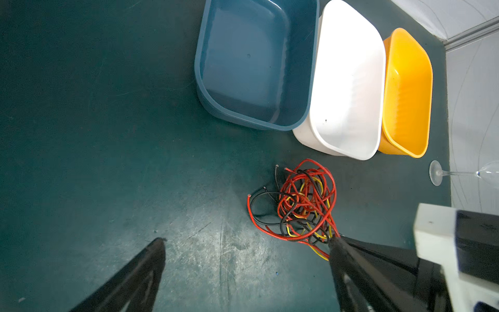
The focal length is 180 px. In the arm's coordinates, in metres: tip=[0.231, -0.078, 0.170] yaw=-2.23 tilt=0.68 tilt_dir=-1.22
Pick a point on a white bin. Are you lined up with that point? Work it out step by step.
White bin: at (340, 129)
Spot straight below the gripper: (197, 200)
Gap right in the image ≈ 0.285 m
Gap up in the image ≈ 0.114 m
Image right, in the arm's axes = (cos(yaw), sin(yaw)) = (cos(-2.23), sin(-2.23)) = (-0.612, -0.790)
Image up, in the arm's axes = (-sin(yaw), cos(yaw)) = (0.790, -0.612)
Move = gap right * image right + gap up * image up = 0.285 * (-0.612, -0.790) + 0.114 * (0.790, -0.612) = (-0.084, -0.295) m
New position = tip + move = (0.231, -0.078) + (-0.084, -0.295) = (0.147, -0.373) m
Length of the move = sqrt((-0.084)^2 + (-0.295)^2) = 0.307 m
Lined up (within 0.02 m)? 0.307 >= 0.02, so no
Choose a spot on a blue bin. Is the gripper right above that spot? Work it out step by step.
Blue bin: at (255, 52)
Spot straight below the gripper: (197, 200)
Gap right in the image ≈ 0.089 m
Gap up in the image ≈ 0.221 m
Image right, in the arm's axes = (cos(yaw), sin(yaw)) = (cos(-2.23), sin(-2.23)) = (-0.612, -0.790)
Image up, in the arm's axes = (-sin(yaw), cos(yaw)) = (0.790, -0.612)
Move = gap right * image right + gap up * image up = 0.089 * (-0.612, -0.790) + 0.221 * (0.790, -0.612) = (0.120, -0.206) m
New position = tip + move = (0.231, -0.078) + (0.120, -0.206) = (0.351, -0.284) m
Length of the move = sqrt(0.120^2 + (-0.206)^2) = 0.238 m
Lined up (within 0.02 m)? 0.238 >= 0.02, so no
